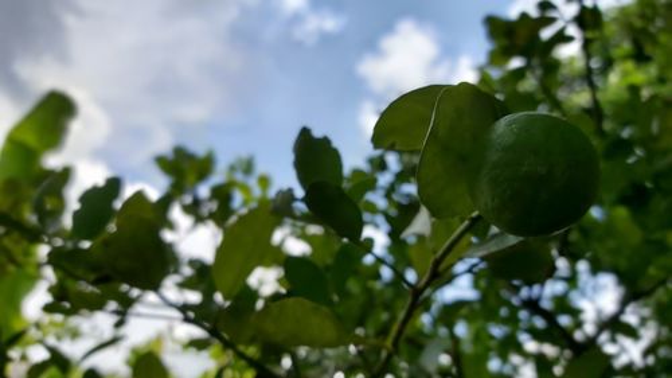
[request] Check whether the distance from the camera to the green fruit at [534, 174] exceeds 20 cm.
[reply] yep
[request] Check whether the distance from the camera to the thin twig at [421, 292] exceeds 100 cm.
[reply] nope
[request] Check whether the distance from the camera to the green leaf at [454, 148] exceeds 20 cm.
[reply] yep
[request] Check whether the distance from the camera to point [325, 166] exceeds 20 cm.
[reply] yep
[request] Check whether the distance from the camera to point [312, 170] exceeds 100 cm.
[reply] nope
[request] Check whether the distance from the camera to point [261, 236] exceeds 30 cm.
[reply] yep
